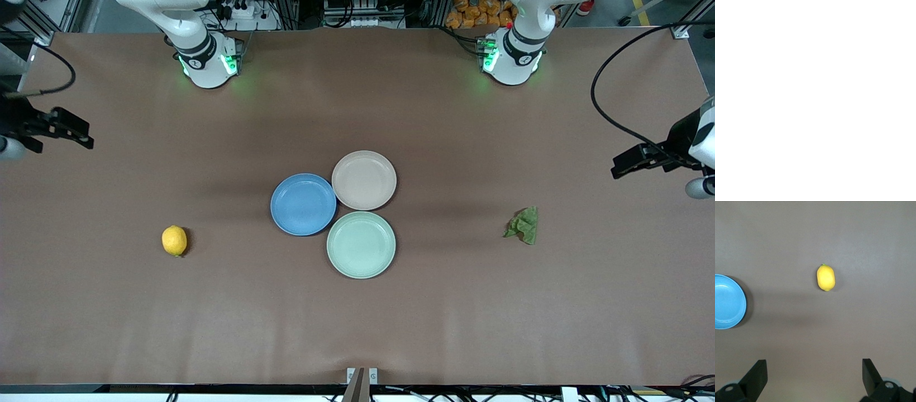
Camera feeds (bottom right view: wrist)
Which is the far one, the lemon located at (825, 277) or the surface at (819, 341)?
surface at (819, 341)

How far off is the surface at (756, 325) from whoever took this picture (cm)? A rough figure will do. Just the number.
62

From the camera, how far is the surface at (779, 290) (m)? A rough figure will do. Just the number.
0.60

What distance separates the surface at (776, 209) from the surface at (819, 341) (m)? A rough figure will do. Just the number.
0.49

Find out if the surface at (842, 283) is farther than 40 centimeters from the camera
yes

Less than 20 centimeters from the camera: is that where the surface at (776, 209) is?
no

